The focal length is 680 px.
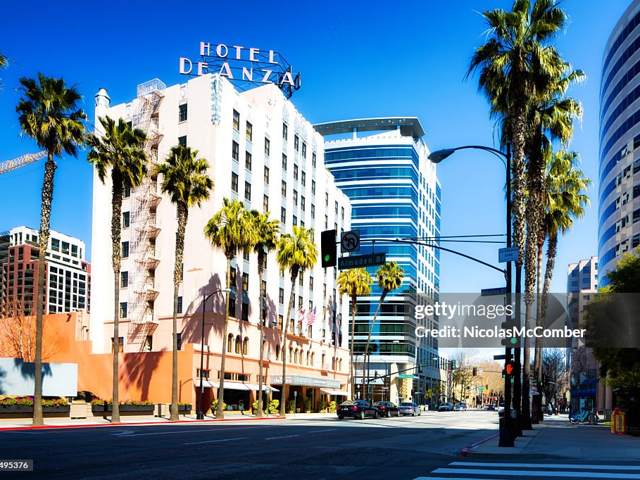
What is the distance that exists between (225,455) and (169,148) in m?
48.7

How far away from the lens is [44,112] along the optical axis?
37.6 metres

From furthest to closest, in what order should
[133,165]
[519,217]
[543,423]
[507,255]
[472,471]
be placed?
1. [543,423]
2. [133,165]
3. [519,217]
4. [507,255]
5. [472,471]

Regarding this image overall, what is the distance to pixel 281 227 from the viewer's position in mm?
72222

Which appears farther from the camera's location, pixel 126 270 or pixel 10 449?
pixel 126 270

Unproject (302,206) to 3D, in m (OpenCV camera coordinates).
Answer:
(-2.08, -3.95, 79.93)

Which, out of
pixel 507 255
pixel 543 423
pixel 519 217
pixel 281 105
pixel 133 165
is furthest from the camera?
pixel 281 105

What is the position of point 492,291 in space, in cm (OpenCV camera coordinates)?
(758, 227, 2956)

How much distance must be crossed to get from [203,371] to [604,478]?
152 feet

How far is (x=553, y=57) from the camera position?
3234cm

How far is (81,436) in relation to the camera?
24272mm

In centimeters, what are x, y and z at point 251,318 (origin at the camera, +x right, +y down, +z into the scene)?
(-662, 761, 6565)

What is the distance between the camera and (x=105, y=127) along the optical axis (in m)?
45.3

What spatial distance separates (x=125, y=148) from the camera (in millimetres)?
43889

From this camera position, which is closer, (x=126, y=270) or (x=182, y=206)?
(x=182, y=206)

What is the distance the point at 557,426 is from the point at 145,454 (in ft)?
126

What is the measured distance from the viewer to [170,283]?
6060 cm

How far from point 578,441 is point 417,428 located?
41.6 ft

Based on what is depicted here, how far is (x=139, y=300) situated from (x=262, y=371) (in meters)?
12.9

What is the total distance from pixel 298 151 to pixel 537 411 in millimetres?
39814

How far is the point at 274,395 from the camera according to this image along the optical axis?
7193 centimetres

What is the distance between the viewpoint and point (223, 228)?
54.1m

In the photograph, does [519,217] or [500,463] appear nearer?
[500,463]
